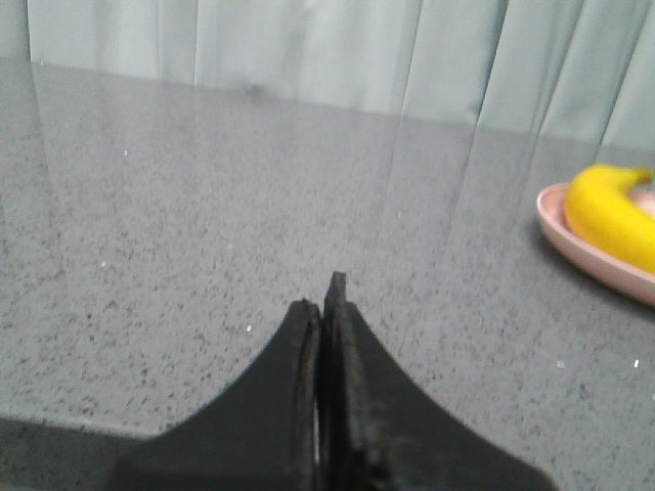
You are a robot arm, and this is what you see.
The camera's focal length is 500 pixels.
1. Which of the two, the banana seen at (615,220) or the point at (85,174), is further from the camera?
the point at (85,174)
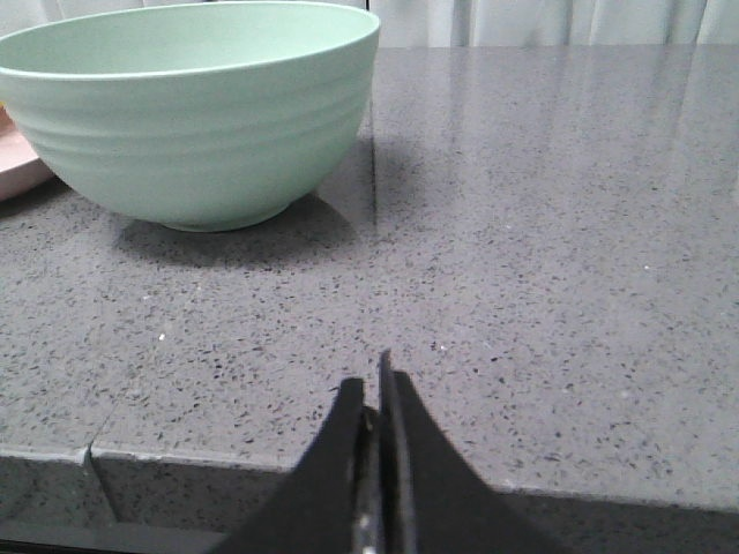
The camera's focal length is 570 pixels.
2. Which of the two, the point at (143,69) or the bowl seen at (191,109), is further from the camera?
the point at (143,69)
